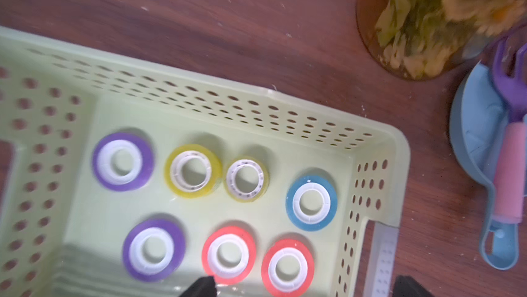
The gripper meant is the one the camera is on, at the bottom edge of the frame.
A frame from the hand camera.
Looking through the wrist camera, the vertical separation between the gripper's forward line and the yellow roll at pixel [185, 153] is 1.2cm up.
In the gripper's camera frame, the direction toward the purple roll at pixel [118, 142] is up.
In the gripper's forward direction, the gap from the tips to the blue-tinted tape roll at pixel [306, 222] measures 11.7cm.
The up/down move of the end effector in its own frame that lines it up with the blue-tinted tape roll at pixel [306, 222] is 5.8cm down.
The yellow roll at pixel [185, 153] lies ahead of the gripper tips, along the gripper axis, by 12.8cm.
